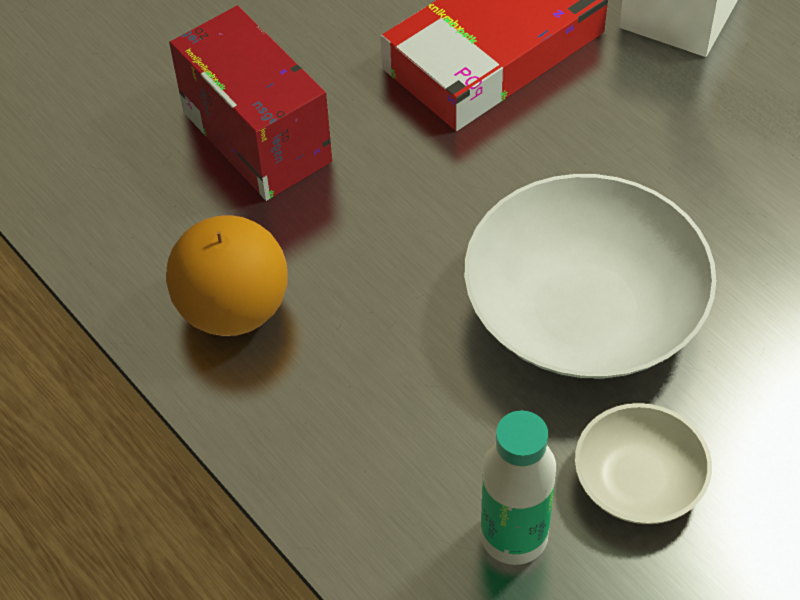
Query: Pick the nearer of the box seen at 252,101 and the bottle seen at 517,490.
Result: bottle
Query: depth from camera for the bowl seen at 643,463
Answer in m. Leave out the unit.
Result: 1.04
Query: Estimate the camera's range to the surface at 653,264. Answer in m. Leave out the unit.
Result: 1.13
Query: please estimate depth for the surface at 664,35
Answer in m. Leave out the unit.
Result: 1.26
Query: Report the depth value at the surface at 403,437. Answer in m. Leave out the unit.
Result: 1.06
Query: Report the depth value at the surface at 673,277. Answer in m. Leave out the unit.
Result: 1.11
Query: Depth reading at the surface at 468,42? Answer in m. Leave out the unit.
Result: 1.22
